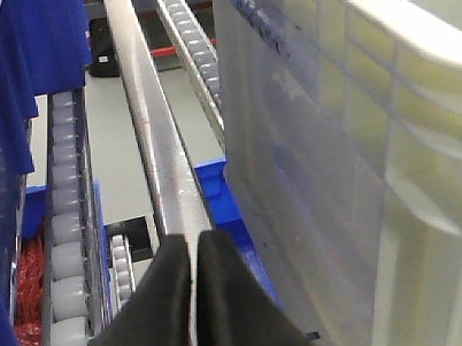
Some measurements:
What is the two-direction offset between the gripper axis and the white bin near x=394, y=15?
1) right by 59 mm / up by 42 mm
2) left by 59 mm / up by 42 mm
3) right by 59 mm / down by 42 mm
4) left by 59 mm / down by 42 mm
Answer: 1
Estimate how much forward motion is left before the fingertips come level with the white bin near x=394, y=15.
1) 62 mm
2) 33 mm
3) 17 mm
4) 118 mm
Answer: 1
